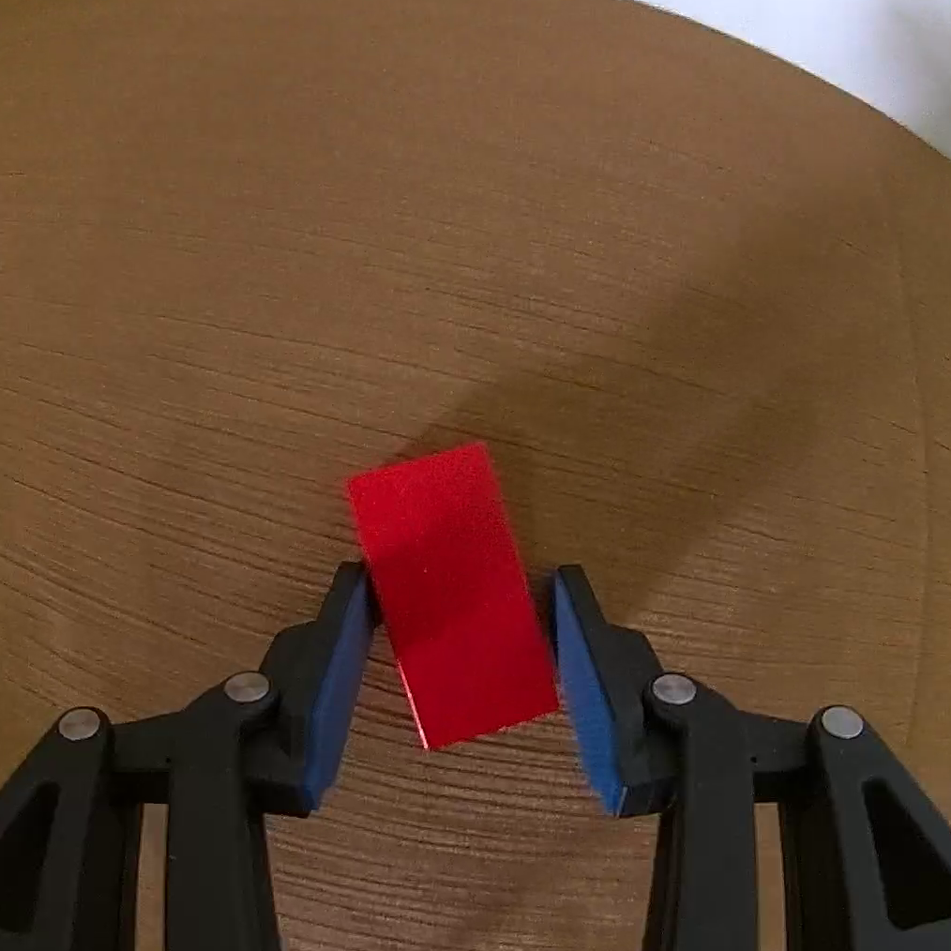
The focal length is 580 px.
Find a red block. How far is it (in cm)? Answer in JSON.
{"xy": [430, 519], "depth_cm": 12.1}
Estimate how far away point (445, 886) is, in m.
0.125
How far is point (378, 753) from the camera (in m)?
0.132
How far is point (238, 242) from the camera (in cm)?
16.3
